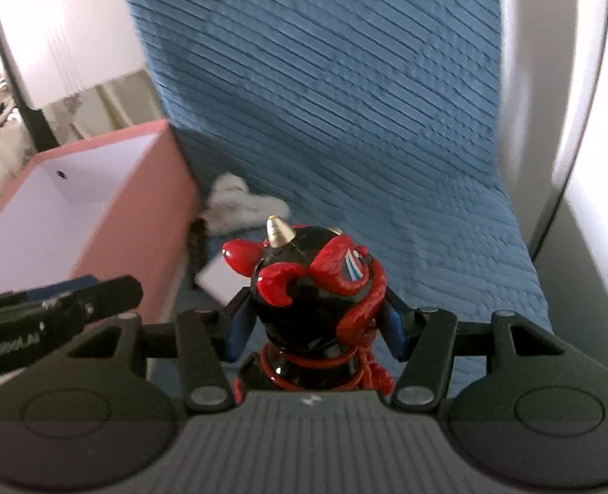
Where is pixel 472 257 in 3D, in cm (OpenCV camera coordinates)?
(15.8, 1.3, 30.3)

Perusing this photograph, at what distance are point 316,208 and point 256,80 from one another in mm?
151

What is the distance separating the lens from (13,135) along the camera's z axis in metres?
0.438

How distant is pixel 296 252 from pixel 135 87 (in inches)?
30.74

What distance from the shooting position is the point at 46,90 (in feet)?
1.253

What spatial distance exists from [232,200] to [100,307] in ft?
0.769

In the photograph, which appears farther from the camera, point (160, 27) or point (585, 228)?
point (585, 228)

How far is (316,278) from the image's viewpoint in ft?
0.348

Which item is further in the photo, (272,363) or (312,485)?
(272,363)

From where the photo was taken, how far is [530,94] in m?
0.405

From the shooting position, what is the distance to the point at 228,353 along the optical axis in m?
0.091

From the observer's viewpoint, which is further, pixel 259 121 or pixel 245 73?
pixel 259 121

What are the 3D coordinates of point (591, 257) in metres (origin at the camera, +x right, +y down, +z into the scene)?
(0.328, 0.025, 0.302)

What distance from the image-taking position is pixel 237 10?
0.257 metres

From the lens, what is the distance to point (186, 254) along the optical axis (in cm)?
38.5

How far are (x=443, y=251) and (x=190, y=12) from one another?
33.1 centimetres

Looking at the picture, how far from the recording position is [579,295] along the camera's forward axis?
329 millimetres

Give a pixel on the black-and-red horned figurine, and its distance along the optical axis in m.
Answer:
(315, 292), 0.108 m
